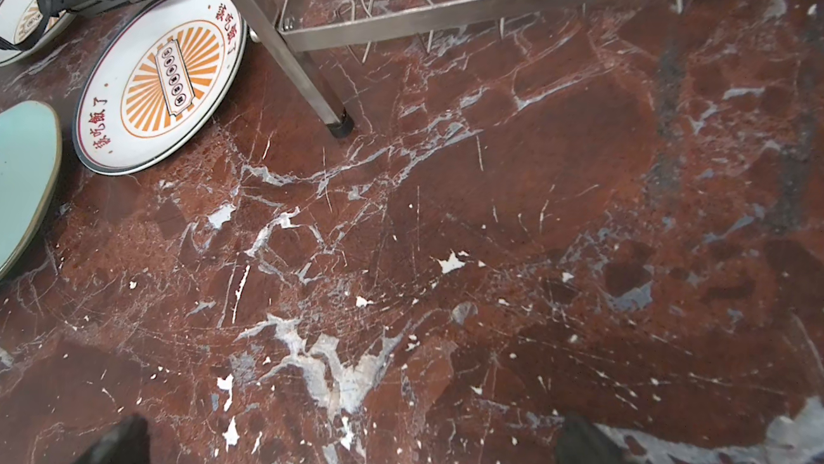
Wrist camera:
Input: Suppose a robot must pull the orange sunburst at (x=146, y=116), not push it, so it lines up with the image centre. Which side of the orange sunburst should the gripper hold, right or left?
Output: right
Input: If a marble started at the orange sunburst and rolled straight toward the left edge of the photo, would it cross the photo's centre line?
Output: no
